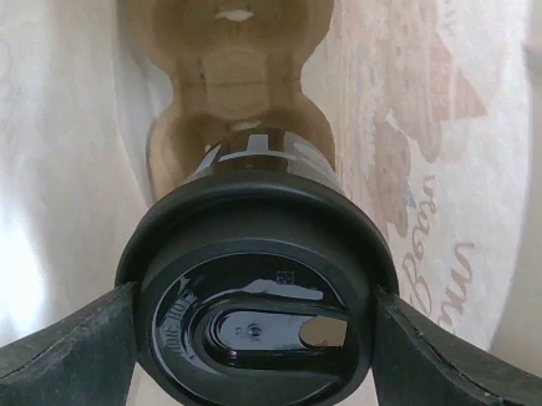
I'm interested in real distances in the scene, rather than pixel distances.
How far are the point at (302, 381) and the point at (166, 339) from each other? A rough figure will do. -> 4 centimetres
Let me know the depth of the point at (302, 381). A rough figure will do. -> 14 centimetres
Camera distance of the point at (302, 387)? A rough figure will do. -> 15 centimetres
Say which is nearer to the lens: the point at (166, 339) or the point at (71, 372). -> the point at (71, 372)
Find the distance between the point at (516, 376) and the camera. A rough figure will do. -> 8 centimetres
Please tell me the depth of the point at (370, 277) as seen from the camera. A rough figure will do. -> 14 centimetres
